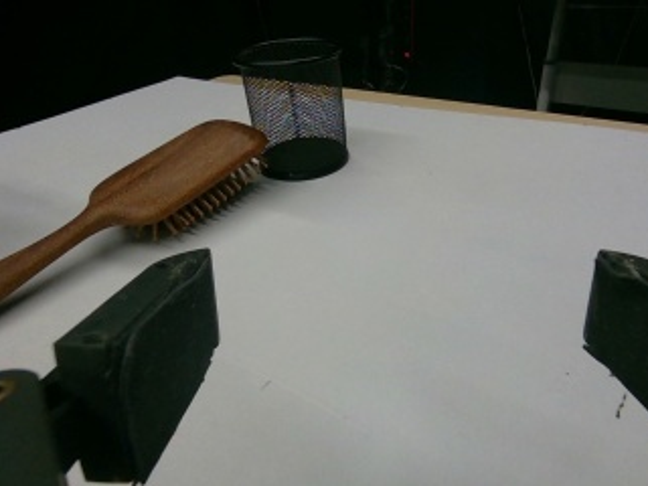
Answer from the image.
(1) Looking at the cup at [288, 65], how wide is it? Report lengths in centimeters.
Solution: 7.6
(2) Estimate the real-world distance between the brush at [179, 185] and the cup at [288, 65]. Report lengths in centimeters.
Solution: 11.6
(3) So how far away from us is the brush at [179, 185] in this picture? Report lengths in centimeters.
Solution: 30.1
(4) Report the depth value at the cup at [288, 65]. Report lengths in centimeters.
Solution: 31.9
